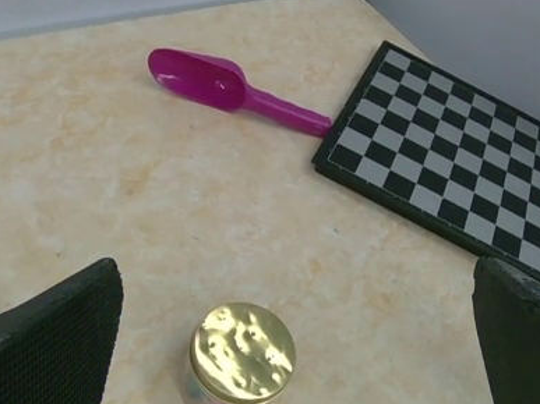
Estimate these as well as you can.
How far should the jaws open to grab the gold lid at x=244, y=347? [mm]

Something like 80mm.

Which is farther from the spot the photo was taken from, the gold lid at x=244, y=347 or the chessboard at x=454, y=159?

The chessboard is deeper.

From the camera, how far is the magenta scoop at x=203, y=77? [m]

The camera is 0.710m from the magenta scoop at x=203, y=77.

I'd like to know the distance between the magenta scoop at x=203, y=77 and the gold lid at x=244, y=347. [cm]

roughly 35.9cm

